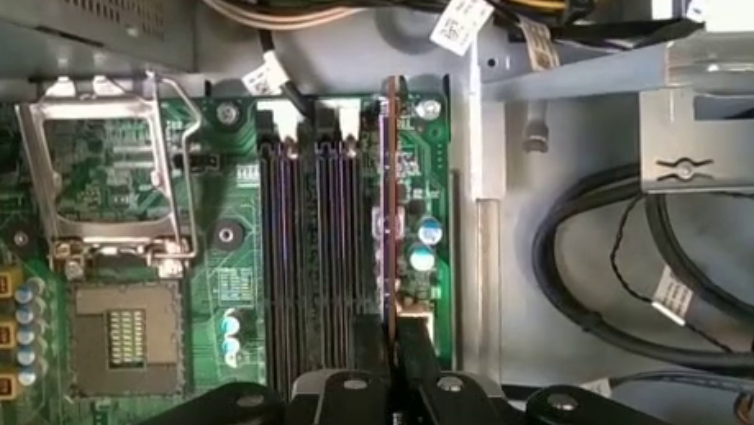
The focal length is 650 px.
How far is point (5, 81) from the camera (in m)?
0.237
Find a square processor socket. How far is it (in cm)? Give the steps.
Position in the image: (123, 325)
Endpoints: (125, 285), (128, 393)
Size in pixels = sqrt((128 - 125)**2 + (393 - 285)**2) = 108 px
True size ~ 4.0 cm
Depth = focal length * true size / size in pixels = 650 * 4.0 / 108 = 24.1 cm
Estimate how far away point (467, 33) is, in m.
0.208
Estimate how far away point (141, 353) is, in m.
0.234
